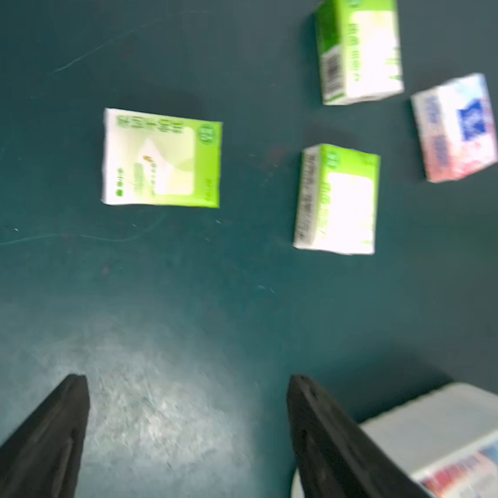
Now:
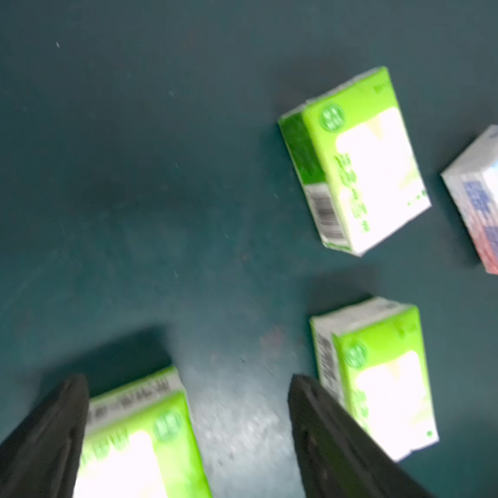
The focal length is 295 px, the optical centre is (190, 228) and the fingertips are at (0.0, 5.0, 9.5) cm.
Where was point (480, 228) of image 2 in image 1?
[428, 138]
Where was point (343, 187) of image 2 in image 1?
[349, 46]
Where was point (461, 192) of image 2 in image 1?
[421, 109]
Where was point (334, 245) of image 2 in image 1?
[332, 97]
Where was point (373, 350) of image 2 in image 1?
[344, 162]
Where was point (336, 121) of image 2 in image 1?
[356, 1]
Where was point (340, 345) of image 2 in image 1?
[323, 151]
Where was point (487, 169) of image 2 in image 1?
[442, 87]
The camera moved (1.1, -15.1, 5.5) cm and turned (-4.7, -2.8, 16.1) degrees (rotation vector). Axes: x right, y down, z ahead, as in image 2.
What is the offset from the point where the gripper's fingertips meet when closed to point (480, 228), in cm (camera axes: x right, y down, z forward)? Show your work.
Same point in image 1: (428, 138)
Lens distortion: small
Corrected for the turn = (428, 138) rotated by (4.7, 2.8, -16.1) degrees = (422, 36)
Disparity in y = 36 - 228 = -192 px
Pixels from centre = 36 - 228 = -192 px
Depth = (focal length · move down - pixels from centre · move ahead) / disparity = (295 · (-15.1) - (-192) · 5.5) / (-192) = (-4454.5 - (-1056)) / (-192) = -3398.5 / (-192) = 17.7 cm
Right of the camera = (x - centre x) · depth / focal length = (480 - 190) · 17.7 / 295 = 17.4 cm
Down from the camera = (y - centre y) · depth / focal length = (228 - 228) · 17.7 / 295 = 0.0 cm
From the fingertips = (right, down, depth) - fingertips = (17.4, 0.0, 17.7) - (0.0, 5.0, 9.5) = (17.4, -5.0, 8.2) cm
Between the fingers? no
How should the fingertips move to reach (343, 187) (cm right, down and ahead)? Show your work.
Same point in image 1: (349, 46)
Lens distortion: small
Corrected for the turn = (349, 46) rotated by (4.7, 2.8, -16.1) degrees = (313, -38)
Disparity in y = -38 - 187 = -225 px
Pixels from centre = -38 - 228 = -266 px
Depth = (focal length · move down - pixels from centre · move ahead) / disparity = (295 · (-15.1) - (-266) · 5.5) / (-225) = (-4454.5 - (-1463)) / (-225) = -2991.5 / (-225) = 13.3 cm
Right of the camera = (x - centre x) · depth / focal length = (343 - 190) · 13.3 / 295 = 6.9 cm
Down from the camera = (y - centre y) · depth / focal length = (187 - 228) · 13.3 / 295 = -1.8 cm
From the fingertips = (right, down, depth) - fingertips = (6.9, -1.8, 13.3) - (0.0, 5.0, 9.5) = (6.9, -6.8, 3.8) cm
Between the fingers? no
